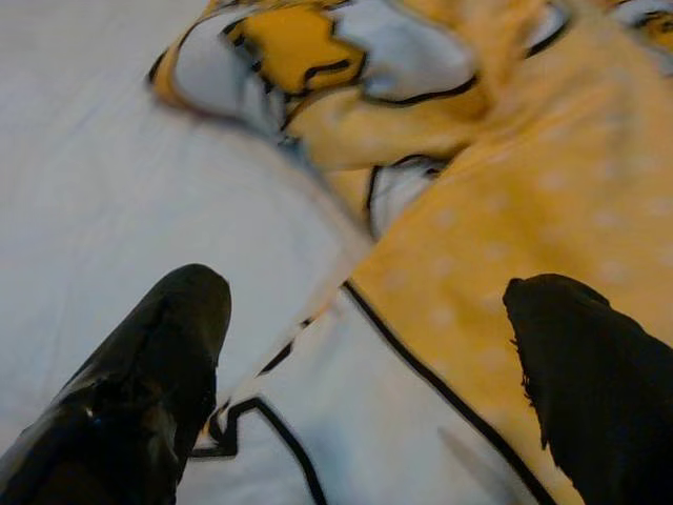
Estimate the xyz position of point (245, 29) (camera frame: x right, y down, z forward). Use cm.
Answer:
(-5.8, -13.8, 26.8)

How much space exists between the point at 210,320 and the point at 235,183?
0.22 meters

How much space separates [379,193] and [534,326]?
0.580 ft

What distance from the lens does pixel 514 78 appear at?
24.0 centimetres

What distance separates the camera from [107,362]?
65mm

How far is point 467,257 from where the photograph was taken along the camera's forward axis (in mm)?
216

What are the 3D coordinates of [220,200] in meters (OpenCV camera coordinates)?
(-0.079, -0.032, 0.289)

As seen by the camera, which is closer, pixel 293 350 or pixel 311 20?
pixel 293 350

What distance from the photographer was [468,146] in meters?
0.25

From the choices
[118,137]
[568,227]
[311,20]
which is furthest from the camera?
[118,137]

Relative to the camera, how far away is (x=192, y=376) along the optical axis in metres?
0.08

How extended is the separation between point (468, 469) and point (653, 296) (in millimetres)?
111

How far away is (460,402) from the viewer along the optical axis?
0.20 meters

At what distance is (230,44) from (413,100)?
0.12 m

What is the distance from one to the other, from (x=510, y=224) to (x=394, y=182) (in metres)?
0.07

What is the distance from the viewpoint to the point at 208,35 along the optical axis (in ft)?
0.94

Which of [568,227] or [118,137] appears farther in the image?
[118,137]

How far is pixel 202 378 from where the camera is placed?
8.1cm

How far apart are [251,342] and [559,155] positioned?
188 mm

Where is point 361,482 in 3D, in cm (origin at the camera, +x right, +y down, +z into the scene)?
(1.1, 10.5, 19.1)

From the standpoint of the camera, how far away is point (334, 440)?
0.20 metres

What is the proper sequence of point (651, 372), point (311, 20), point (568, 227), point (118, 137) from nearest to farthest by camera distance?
point (651, 372) → point (568, 227) → point (311, 20) → point (118, 137)

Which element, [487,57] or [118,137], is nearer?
[487,57]
